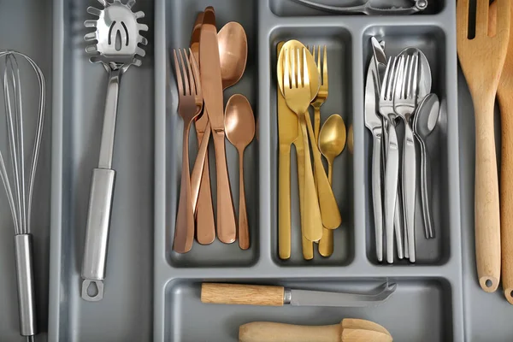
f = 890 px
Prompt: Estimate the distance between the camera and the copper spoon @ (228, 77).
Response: 34.1 inches

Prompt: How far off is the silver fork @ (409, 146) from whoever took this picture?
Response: 33.1 inches

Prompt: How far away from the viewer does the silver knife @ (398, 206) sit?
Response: 33.0 inches

